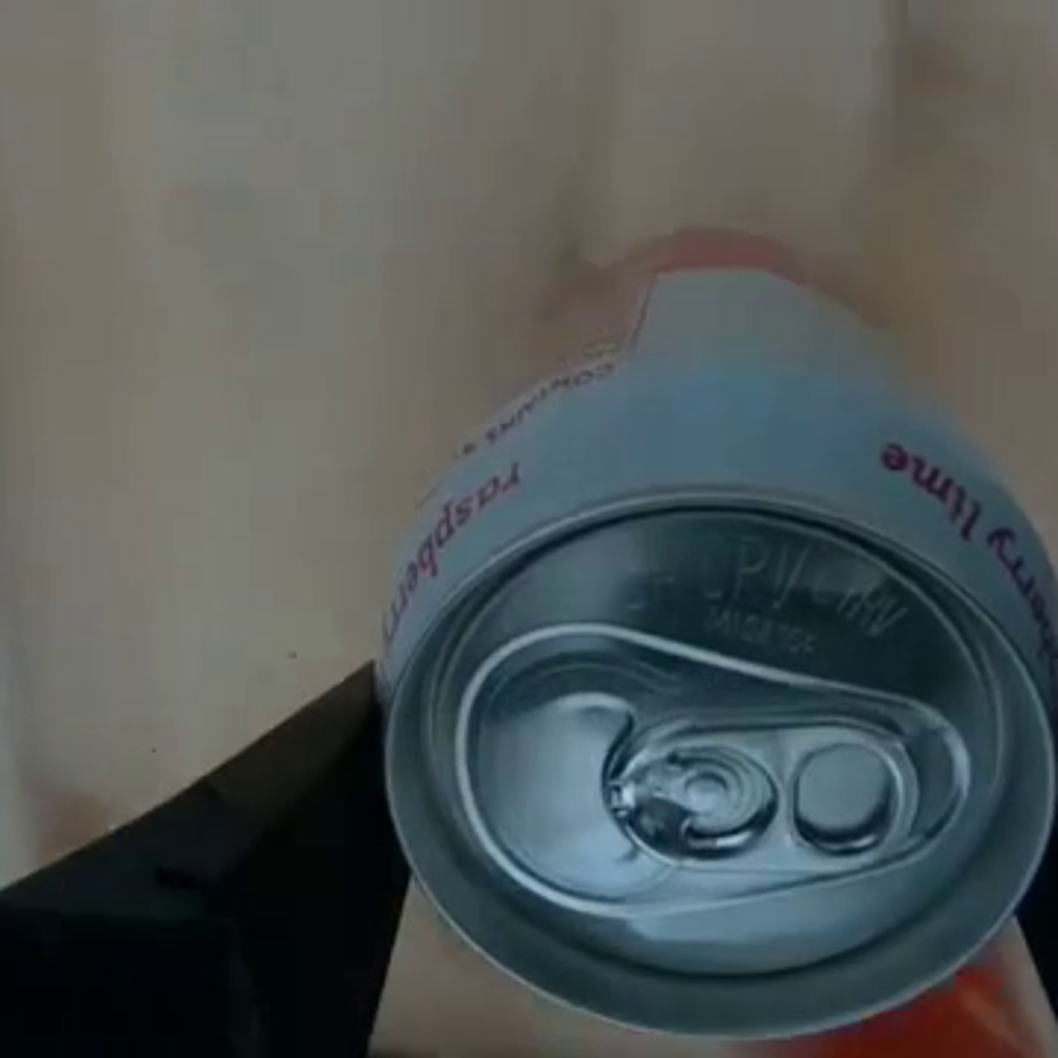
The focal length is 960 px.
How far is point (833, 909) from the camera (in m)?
0.086
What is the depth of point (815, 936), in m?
0.087
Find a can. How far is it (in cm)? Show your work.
Pixel: (727, 659)
Endpoints: (463, 453), (1004, 919)
Apparent size = √((1004 − 463)² + (919 − 453)²) = 714 px
True size ≈ 6.4 cm
Distance from the camera = focal length × true size ÷ apparent size = 960 × 6.4 ÷ 714 = 8.6 cm
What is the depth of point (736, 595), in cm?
7.9
